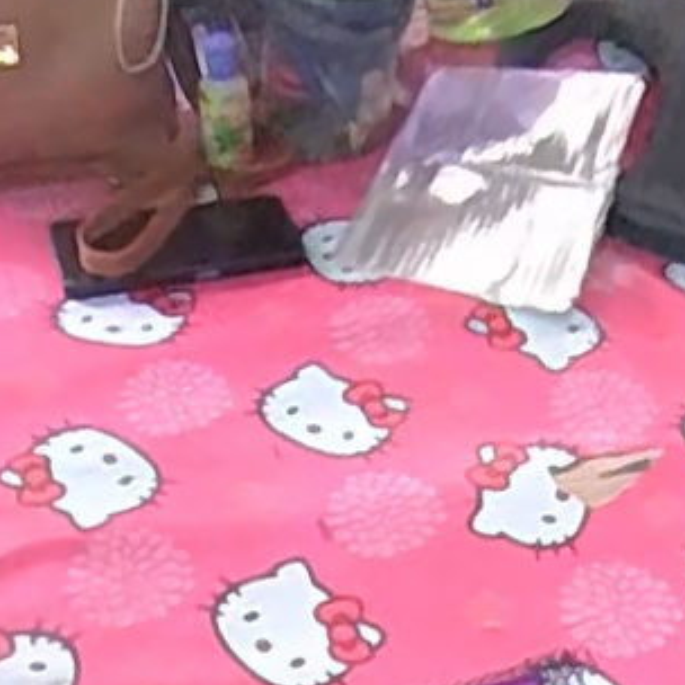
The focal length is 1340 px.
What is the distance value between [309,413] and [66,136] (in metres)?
0.307

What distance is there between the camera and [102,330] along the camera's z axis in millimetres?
856

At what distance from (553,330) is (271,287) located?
19.0 cm

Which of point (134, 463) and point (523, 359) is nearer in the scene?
point (134, 463)

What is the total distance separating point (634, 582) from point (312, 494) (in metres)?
0.187

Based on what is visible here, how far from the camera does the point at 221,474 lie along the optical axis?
772mm

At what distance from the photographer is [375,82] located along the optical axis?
1.005 meters

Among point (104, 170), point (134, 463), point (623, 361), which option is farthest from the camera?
point (104, 170)

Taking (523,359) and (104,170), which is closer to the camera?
(523,359)

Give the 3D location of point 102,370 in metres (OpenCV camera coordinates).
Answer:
(-0.148, 0.018, 0.827)

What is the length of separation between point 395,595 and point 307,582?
0.157ft

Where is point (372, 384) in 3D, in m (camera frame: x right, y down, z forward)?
(0.019, 0.026, 0.833)

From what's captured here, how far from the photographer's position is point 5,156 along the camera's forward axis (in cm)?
96.7

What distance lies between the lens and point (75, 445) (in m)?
0.777

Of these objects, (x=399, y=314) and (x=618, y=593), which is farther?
(x=399, y=314)

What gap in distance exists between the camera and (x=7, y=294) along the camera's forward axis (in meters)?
0.878

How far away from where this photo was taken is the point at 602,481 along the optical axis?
2.591ft

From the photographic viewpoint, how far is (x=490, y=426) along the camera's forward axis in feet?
2.650

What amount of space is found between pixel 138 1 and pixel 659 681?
0.588m

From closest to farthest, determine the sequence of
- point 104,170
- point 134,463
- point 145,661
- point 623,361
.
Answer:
1. point 145,661
2. point 134,463
3. point 623,361
4. point 104,170

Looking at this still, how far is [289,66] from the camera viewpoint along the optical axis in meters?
1.011

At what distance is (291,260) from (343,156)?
5.15 inches

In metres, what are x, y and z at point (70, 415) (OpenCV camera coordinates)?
(-0.160, 0.043, 0.791)
